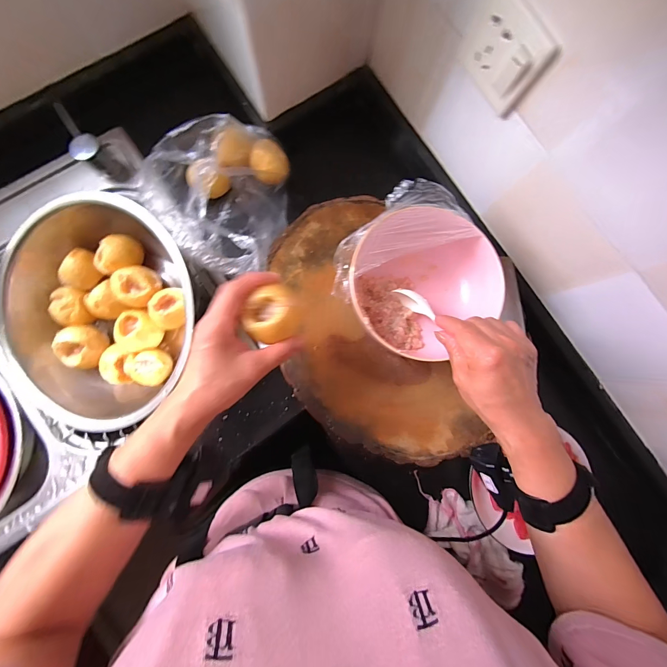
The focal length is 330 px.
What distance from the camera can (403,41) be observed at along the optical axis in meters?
0.405

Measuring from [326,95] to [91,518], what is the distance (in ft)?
1.971

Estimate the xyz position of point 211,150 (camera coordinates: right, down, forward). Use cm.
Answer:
(-15.9, -24.2, 42.9)

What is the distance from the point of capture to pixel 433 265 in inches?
17.54

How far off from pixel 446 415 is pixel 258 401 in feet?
0.885

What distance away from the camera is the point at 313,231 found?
0.449 metres

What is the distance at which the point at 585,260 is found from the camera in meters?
0.374

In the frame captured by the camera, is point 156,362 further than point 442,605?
Yes

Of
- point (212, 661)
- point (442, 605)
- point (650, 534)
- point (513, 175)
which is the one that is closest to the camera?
point (212, 661)

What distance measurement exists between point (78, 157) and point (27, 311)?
0.806 feet

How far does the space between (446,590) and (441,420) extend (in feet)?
0.826

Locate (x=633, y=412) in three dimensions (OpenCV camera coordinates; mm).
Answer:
(422, 110, 454)

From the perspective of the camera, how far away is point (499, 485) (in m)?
0.347

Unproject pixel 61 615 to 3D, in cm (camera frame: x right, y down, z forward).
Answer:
(-19.2, 19.9, 25.2)

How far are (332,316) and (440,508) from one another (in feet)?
1.070

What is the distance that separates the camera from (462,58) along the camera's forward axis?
1.117 feet

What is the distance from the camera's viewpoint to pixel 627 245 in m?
0.330

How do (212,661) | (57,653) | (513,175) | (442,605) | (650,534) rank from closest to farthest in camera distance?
(212,661) → (442,605) → (57,653) → (513,175) → (650,534)

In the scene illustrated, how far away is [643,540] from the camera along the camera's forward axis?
1.575ft

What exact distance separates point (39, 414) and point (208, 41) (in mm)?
608

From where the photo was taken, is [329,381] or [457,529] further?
[457,529]

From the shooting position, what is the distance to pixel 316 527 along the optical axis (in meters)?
0.279

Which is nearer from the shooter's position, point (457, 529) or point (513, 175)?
point (513, 175)
